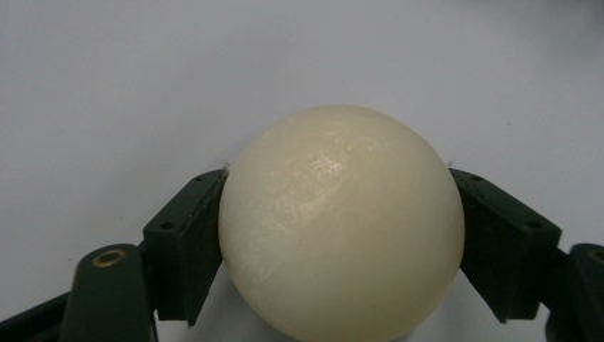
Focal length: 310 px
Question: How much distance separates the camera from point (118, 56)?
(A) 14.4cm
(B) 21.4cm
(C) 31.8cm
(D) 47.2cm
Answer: A

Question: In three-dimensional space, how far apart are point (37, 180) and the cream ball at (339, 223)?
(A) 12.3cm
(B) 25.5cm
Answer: A

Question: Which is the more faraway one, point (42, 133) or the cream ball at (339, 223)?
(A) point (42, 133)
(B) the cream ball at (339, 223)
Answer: A

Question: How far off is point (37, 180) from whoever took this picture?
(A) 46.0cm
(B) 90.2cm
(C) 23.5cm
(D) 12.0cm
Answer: D

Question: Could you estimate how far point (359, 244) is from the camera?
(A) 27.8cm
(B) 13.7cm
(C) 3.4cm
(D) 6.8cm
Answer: D

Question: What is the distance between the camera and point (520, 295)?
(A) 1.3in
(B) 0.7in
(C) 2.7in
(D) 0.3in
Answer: C

